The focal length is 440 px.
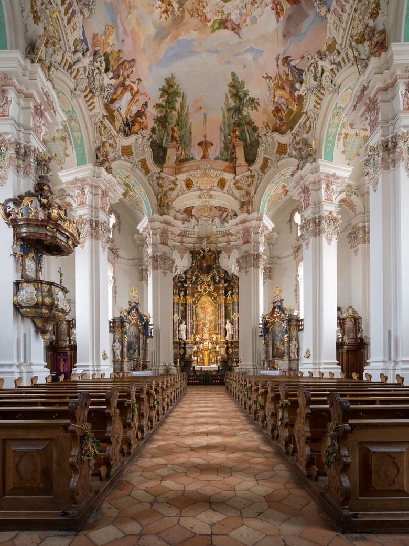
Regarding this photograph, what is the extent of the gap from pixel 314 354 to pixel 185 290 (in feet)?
47.0

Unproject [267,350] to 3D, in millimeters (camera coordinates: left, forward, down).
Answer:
(-2694, 18968, 3308)

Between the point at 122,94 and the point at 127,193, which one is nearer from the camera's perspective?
the point at 122,94

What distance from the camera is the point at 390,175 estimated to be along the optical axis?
8.80m

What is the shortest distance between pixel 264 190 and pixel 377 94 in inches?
406

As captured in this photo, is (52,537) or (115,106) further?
(115,106)

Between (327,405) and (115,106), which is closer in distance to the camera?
(327,405)

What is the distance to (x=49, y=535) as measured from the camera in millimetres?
3298

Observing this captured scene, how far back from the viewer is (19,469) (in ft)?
11.5

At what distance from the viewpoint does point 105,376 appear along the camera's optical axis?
12.9m

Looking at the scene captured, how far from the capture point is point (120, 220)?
22948mm

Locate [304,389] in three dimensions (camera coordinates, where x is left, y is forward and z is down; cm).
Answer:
(-104, 461, 121)

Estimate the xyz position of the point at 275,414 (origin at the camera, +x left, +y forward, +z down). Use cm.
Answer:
(-110, 691, 219)

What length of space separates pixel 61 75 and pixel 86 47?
1340mm

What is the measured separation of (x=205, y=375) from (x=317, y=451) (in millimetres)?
20290

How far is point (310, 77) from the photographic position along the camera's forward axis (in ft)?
45.3

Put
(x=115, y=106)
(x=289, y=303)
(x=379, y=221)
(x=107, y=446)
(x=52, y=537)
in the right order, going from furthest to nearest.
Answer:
(x=289, y=303) → (x=115, y=106) → (x=379, y=221) → (x=107, y=446) → (x=52, y=537)

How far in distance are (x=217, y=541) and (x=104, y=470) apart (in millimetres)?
1676

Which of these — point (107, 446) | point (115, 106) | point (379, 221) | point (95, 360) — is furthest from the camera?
point (115, 106)

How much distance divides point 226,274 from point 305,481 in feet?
74.1

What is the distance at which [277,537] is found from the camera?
3.28 metres

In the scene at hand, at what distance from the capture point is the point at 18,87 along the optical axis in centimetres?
839

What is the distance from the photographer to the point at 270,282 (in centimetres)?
2471
